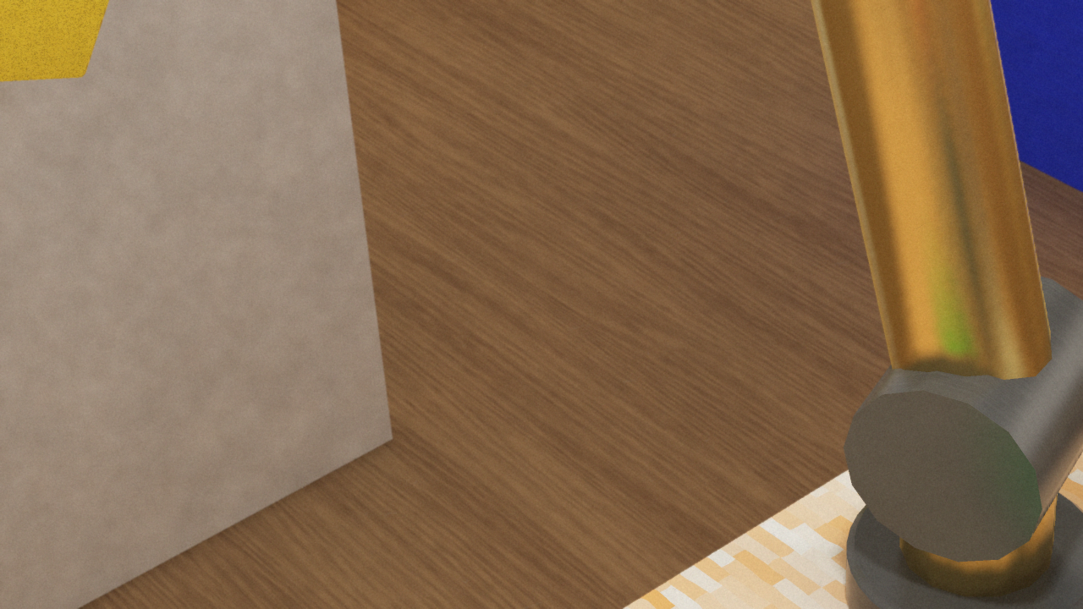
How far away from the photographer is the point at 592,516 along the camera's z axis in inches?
104.23

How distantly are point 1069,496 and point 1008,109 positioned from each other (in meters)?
0.296

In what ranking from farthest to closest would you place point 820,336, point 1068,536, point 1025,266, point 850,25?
1. point 820,336
2. point 1068,536
3. point 1025,266
4. point 850,25

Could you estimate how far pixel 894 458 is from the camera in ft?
3.717

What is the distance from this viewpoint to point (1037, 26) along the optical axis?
9.955 feet

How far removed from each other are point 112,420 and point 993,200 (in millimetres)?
1570

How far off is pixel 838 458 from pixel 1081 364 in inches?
61.74

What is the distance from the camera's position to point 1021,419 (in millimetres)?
1098

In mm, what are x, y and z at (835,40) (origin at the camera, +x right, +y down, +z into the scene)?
(128, -116, 1044)

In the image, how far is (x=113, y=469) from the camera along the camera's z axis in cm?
252.0

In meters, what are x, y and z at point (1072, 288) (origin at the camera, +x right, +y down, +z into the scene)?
(0.652, -0.020, 2.935)

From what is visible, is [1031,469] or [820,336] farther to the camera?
[820,336]

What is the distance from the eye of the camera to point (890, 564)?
1205 millimetres

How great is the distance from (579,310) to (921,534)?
1819mm

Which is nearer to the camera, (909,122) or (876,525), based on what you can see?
(909,122)

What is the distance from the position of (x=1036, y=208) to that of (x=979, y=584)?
1.966 m

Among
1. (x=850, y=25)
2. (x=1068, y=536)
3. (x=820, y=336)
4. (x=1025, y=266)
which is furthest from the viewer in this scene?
(x=820, y=336)

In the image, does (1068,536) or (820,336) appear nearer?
(1068,536)

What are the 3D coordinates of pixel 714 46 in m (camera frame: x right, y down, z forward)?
(0.251, -0.375, 3.469)

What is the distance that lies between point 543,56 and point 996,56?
2445 millimetres

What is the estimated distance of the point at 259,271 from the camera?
2530 mm

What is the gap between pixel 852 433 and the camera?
1.138 m

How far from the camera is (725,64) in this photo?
3424 millimetres
